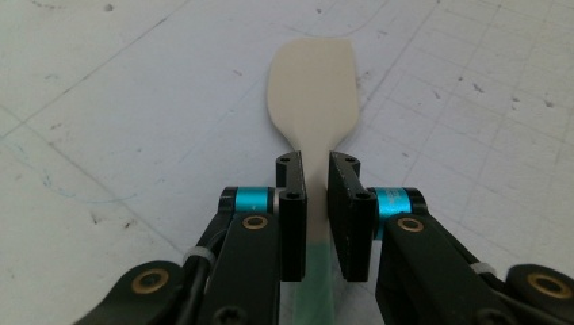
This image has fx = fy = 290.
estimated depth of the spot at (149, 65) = 0.156 m.
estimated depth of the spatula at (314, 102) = 0.130 m.
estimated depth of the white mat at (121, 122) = 0.138 m.
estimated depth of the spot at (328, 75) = 0.142 m.
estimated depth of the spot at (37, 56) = 0.163 m.
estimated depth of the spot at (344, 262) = 0.078 m.
